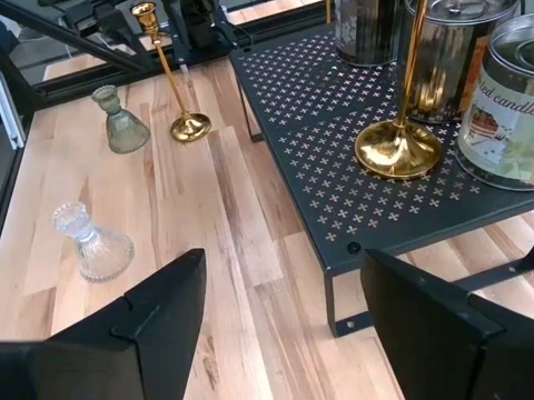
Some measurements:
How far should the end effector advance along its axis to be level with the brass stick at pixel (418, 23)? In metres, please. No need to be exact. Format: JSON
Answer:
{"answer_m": 0.15}
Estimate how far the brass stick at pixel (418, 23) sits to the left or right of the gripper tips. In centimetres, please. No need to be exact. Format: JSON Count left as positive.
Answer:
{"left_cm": -9}
